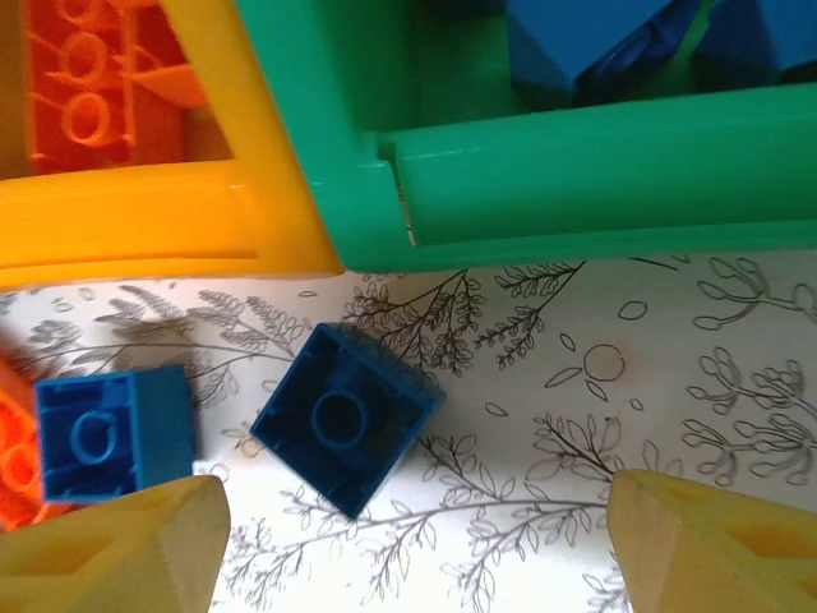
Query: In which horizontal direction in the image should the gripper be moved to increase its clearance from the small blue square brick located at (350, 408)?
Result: right
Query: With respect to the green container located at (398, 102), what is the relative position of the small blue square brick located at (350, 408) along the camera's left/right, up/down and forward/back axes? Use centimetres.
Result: left: 1.2, down: 6.5, forward: 1.7
